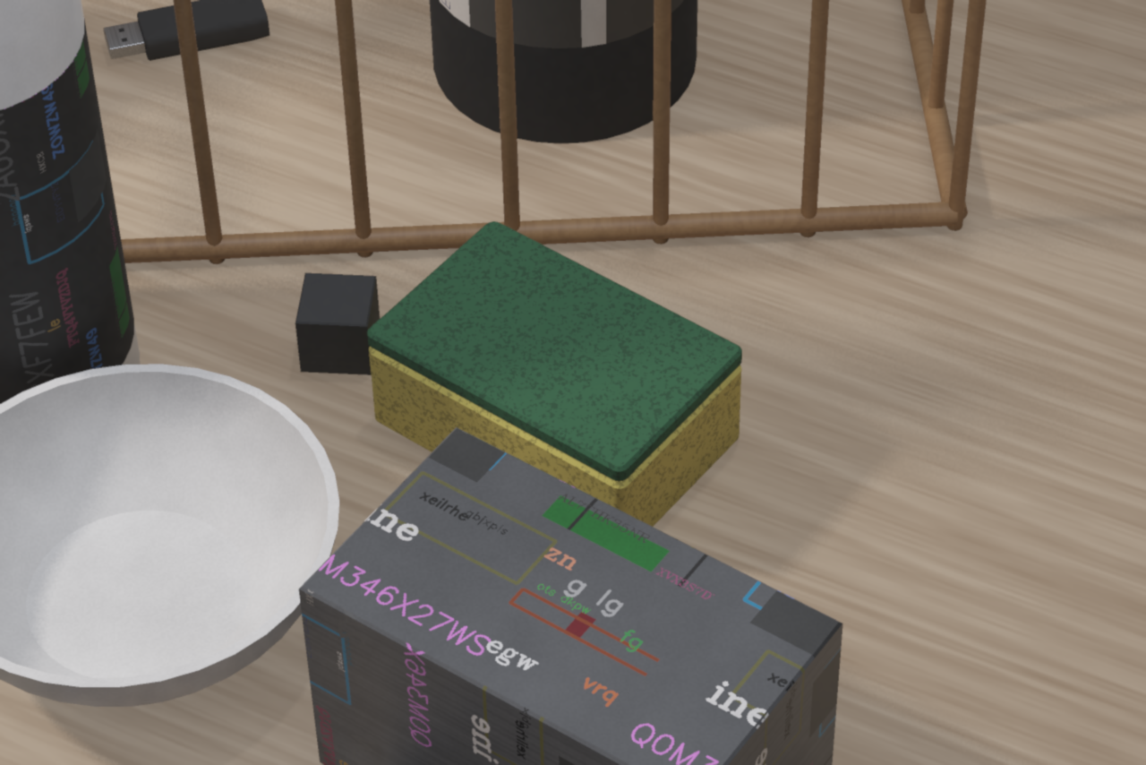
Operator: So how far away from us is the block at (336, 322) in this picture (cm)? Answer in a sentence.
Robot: The distance between the lens and the block at (336, 322) is 90.6cm.
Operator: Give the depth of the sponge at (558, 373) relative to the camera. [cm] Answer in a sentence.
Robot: As far as I can tell, the sponge at (558, 373) is 86.7cm from the camera.
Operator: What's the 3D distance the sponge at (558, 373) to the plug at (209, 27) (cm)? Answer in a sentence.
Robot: In the real scene, the sponge at (558, 373) and the plug at (209, 27) are separated by 22.5cm, point to point.
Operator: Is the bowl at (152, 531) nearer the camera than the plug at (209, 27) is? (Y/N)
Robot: Y
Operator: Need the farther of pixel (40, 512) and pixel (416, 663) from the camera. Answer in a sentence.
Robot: Between pixel (40, 512) and pixel (416, 663), the object deeper in the scene is pixel (40, 512).
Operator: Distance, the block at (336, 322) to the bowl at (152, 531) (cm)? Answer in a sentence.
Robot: The segment joining the block at (336, 322) and the bowl at (152, 531) has a length of 8.4cm.
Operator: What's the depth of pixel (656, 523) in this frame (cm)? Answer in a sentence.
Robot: Pixel (656, 523) lies at roughly 87.8cm from the camera.
